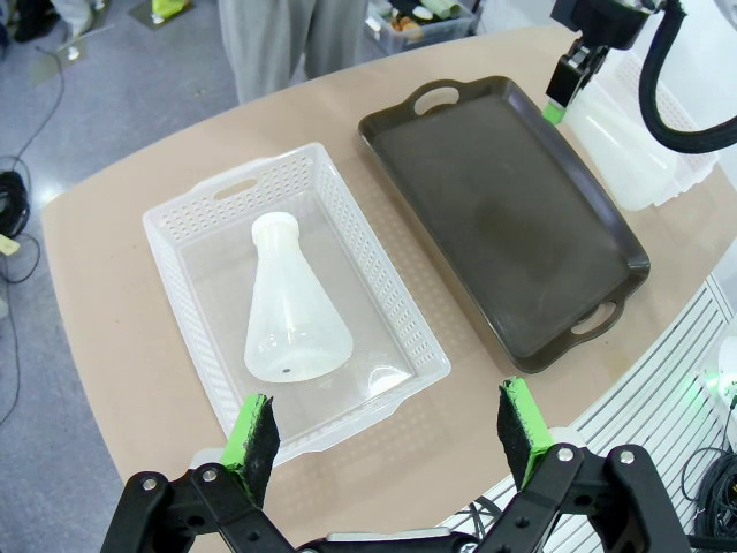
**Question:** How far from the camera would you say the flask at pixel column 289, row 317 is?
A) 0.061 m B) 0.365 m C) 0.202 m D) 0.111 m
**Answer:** B)

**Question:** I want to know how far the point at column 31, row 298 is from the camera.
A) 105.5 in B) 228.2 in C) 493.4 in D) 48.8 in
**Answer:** D)

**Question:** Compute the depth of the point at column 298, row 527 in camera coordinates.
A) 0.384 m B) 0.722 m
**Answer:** A)

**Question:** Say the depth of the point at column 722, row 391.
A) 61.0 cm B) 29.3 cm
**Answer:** A)

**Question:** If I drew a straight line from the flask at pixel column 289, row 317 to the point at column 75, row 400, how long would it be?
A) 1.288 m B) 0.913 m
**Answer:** A)

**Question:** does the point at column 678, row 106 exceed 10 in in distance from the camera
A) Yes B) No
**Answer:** A)

